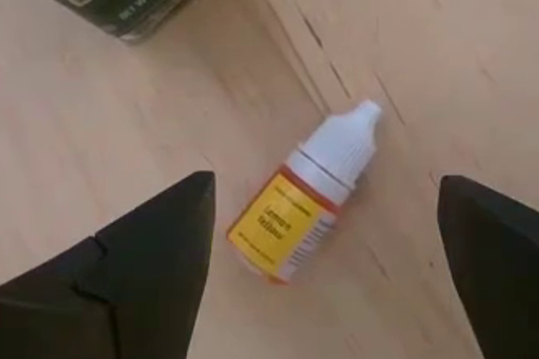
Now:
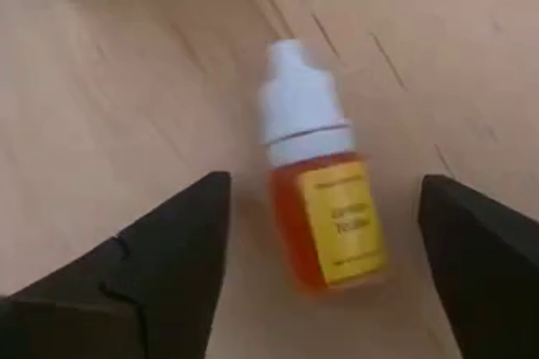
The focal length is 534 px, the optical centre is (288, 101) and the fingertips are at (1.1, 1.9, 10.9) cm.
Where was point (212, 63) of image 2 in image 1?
[245, 101]
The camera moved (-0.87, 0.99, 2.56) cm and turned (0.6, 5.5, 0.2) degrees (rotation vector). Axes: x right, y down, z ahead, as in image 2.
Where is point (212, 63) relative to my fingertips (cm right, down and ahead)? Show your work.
In image 1: (245, 101)
Lens distortion: small
Without the rotation = (245, 101) rotated by (-0.6, -5.5, -0.2) degrees = (193, 107)
Parallax in y = 107 − 63 = 44 px
Pixels from centre = 107 − 101 = 6 px
Depth = (focal length × move down − pixels from centre × move ahead) ÷ parallax = (534 × 0.99 − 6 × 2.56) ÷ 44 = (528.66 − 15.36) ÷ 44 = 513.3 ÷ 44 = 11.7 cm
Right of the camera = (x − centre x) × depth ÷ focal length = (212 − 288) × 11.7 ÷ 534 = -1.7 cm
Down from the camera = (y − centre y) × depth ÷ focal length = (63 − 101) × 11.7 ÷ 534 = -0.8 cm
Offset = (right, down, depth) − fingertips = (-1.7, -0.8, 11.7) − (1.1, 1.9, 10.9) = (-2.8, -2.7, 0.8) cm
Would the fingertips close on that exact spot? no
